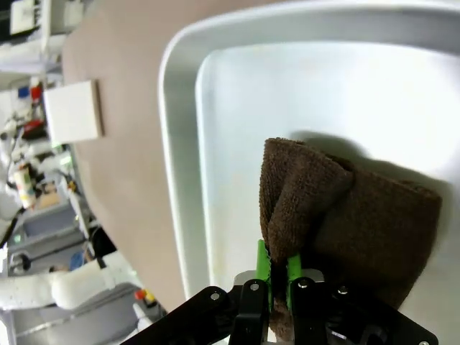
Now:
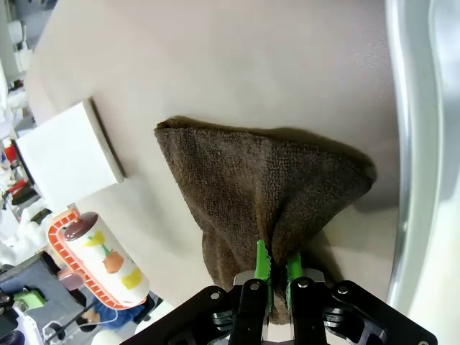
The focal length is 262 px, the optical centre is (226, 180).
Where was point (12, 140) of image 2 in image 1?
[40, 82]
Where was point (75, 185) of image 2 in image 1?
[72, 131]
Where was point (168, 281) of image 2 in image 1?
[116, 223]
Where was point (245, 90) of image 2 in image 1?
[147, 101]
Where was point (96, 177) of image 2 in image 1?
[86, 129]
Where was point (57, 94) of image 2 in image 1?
[81, 66]
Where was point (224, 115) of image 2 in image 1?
[141, 111]
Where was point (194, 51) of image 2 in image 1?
[135, 76]
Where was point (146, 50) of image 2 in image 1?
[121, 66]
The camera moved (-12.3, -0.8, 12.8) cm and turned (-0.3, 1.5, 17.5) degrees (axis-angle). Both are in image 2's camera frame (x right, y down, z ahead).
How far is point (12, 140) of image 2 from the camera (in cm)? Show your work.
Match in image 1: (40, 82)
Lens distortion: too large to triangulate
Depth by eye ≈ 139.4 cm
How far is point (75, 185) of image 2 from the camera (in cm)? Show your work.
Match in image 1: (72, 131)
Lens distortion: too large to triangulate
Depth by eye ≈ 26.7 cm
